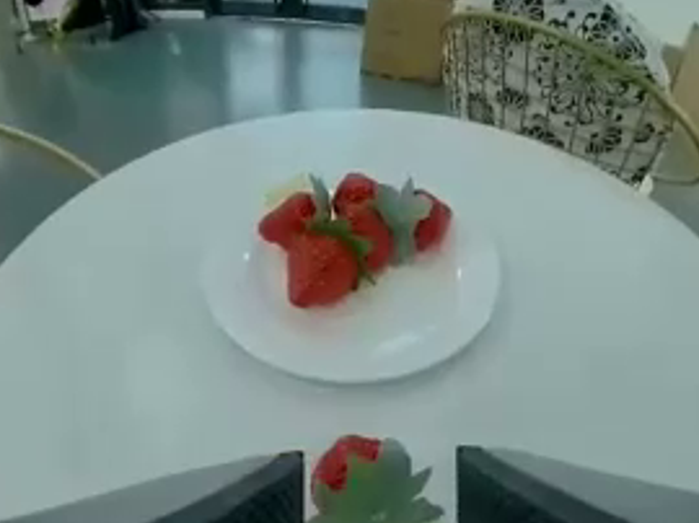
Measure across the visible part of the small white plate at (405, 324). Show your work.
Actual size ≈ 14.1 cm
Opposite edges: (209, 310), (498, 288)
Size in the image = sqrt((498 - 209)^2 + (310 - 288)^2) = 290 px
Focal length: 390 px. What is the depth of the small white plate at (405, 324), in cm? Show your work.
Distance from the camera = focal length * actual size / size in the image = 390 * 14.1 / 290 = 19.0 cm
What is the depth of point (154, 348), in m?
0.160
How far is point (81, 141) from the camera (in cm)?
170.8
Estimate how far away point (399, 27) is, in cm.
203.8
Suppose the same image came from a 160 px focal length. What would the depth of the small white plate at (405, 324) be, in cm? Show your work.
Distance from the camera = focal length * actual size / size in the image = 160 * 14.1 / 290 = 7.8 cm
